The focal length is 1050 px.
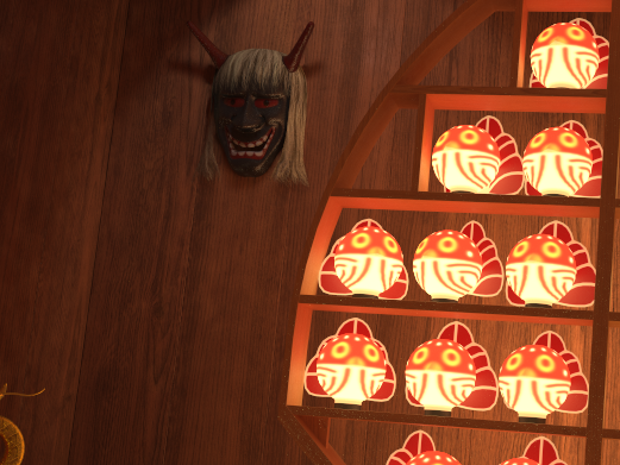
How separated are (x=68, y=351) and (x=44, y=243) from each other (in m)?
0.31

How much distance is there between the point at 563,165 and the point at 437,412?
21.2 inches

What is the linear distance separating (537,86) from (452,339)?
57cm

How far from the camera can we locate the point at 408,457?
81.8 inches

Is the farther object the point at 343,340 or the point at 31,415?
the point at 31,415

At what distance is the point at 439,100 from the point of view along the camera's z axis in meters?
2.16

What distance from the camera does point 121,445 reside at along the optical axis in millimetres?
2830

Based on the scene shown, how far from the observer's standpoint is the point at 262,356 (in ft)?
9.09

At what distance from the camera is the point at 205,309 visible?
2844mm

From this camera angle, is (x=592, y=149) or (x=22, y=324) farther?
(x=22, y=324)

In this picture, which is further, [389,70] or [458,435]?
[389,70]

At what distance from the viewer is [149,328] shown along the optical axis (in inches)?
113

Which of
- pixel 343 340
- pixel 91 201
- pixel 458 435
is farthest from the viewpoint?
pixel 91 201

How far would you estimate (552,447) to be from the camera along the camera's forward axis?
2006 millimetres

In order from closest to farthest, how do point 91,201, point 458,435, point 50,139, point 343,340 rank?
point 343,340 < point 458,435 < point 50,139 < point 91,201

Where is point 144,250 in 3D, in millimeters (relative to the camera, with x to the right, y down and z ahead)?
(-441, 51, 2932)

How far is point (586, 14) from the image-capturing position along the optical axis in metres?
2.72

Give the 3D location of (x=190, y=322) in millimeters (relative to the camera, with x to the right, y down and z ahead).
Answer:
(-311, 241, 2848)

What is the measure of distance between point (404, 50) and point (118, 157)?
2.76 feet

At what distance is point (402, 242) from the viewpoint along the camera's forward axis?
2.73 m

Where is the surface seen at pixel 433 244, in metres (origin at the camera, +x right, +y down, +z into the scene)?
(0.24, 0.02, 2.05)

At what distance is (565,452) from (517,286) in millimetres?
687

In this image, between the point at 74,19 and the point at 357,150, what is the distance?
40.4 inches
